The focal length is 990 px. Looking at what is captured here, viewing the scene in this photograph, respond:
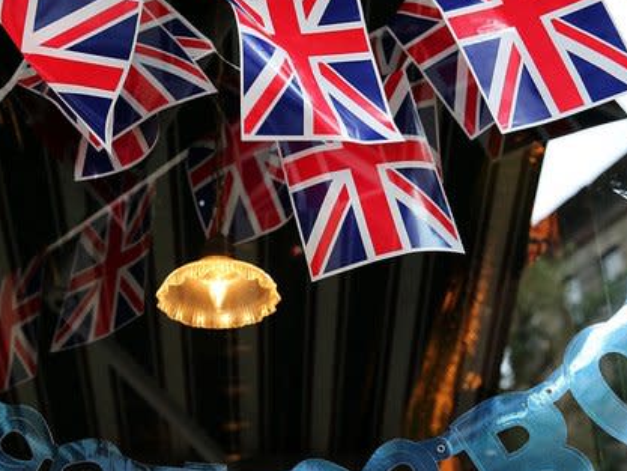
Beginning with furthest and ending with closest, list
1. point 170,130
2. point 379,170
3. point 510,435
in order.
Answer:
point 510,435 > point 170,130 > point 379,170

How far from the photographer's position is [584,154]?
3147 mm

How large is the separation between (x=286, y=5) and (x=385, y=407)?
373cm

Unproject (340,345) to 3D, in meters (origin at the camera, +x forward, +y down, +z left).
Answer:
(5.18, 0.57, -0.14)

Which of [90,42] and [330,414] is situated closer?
[90,42]

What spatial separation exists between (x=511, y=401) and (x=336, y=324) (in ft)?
10.3

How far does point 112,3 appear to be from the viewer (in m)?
2.12

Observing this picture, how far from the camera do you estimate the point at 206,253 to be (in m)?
3.34

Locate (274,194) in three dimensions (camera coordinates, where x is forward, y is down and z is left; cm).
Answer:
(335, -14, 13)

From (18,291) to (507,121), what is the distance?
271cm

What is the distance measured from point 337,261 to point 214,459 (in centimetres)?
369

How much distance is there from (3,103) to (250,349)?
7.36 ft

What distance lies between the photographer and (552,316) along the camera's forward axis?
4.72m

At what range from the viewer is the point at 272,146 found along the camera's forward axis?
10.8 ft

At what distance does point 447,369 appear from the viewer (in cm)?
524

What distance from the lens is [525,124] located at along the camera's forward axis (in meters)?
2.08

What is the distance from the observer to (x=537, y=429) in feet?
6.24

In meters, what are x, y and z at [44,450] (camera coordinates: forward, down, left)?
(1.82, 0.40, 0.50)

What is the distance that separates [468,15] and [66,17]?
85 centimetres

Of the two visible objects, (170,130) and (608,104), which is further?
(170,130)

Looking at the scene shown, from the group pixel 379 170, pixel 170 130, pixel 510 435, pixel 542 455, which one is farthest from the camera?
pixel 510 435

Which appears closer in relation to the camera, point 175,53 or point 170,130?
point 175,53

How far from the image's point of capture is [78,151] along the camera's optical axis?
10.5ft
